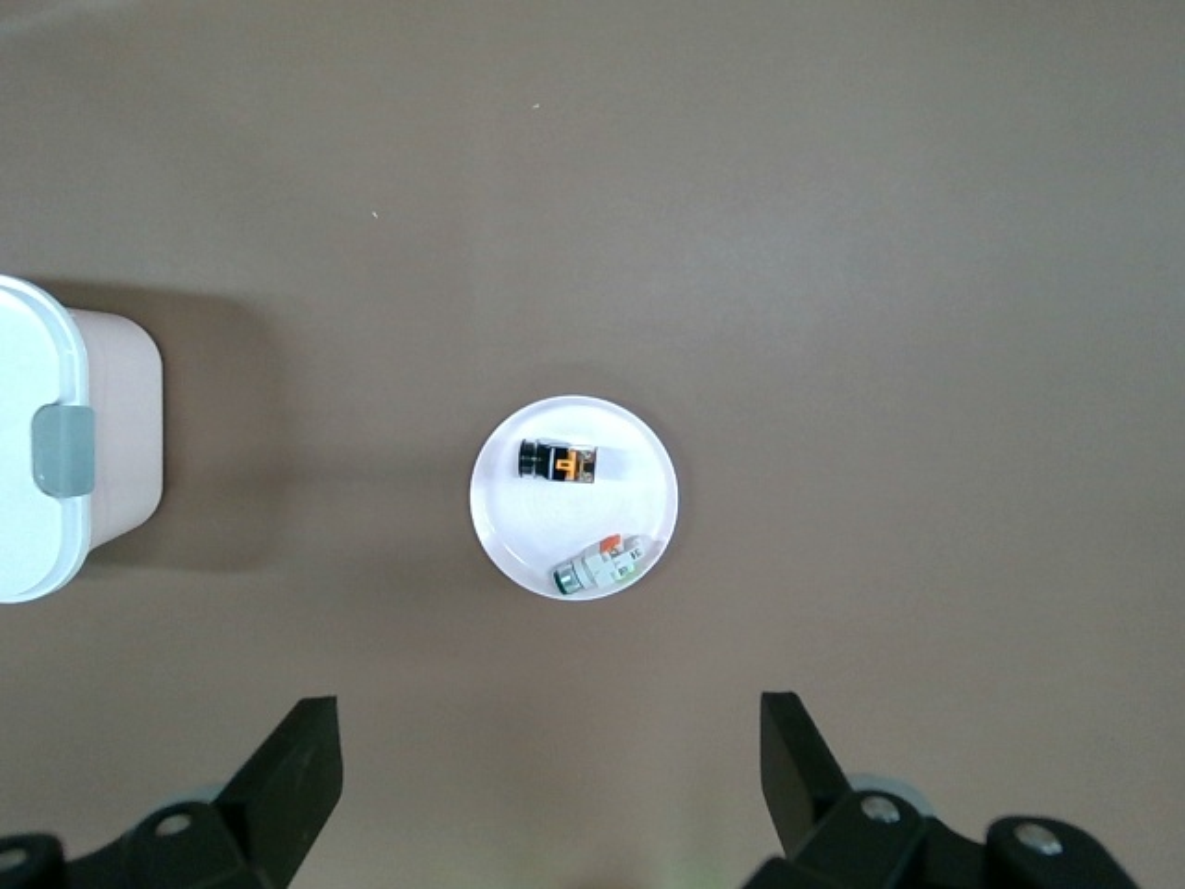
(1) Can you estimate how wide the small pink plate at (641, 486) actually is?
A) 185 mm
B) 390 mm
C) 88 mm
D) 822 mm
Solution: A) 185 mm
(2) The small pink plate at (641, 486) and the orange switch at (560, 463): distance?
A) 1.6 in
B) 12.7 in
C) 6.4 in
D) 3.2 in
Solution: D) 3.2 in
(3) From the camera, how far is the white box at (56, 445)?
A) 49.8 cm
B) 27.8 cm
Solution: A) 49.8 cm
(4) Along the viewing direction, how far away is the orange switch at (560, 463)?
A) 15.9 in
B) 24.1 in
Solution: B) 24.1 in
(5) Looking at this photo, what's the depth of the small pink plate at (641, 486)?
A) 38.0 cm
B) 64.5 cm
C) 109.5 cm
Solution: B) 64.5 cm
